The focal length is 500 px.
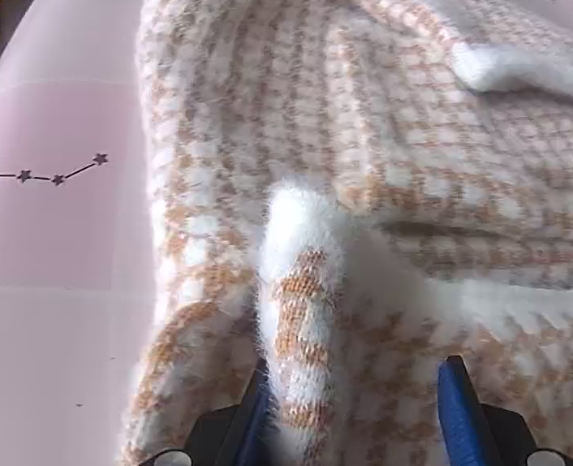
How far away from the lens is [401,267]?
13.9 centimetres

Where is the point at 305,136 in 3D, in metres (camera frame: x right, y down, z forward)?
(0.007, -0.036, 0.183)

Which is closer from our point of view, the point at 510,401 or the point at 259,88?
the point at 510,401

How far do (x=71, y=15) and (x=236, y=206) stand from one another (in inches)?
6.76

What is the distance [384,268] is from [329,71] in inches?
4.21

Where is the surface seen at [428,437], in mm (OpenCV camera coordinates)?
(37, 54, 120)

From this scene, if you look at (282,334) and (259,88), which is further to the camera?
(259,88)

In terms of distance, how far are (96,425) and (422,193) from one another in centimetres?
11.8

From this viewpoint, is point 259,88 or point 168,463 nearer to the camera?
point 168,463

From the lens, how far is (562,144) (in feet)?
0.651

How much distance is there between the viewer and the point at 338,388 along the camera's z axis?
4.26 inches

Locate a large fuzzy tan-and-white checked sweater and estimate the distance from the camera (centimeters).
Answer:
(441,155), 16.9 centimeters

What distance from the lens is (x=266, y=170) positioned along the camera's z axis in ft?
0.521

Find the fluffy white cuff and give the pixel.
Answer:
(299, 228)

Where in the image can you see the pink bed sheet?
(36, 122)

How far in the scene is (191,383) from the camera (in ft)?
0.372

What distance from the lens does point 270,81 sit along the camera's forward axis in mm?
197

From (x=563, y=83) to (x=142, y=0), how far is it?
0.222 m

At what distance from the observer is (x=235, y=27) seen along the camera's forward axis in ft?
0.656

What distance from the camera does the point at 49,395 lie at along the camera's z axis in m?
0.125
